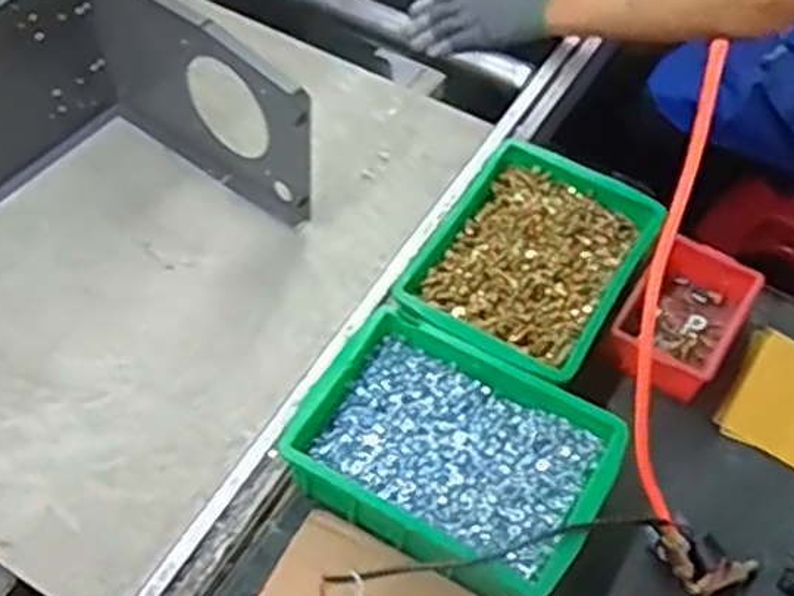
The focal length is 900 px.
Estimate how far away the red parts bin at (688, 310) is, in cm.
85.6
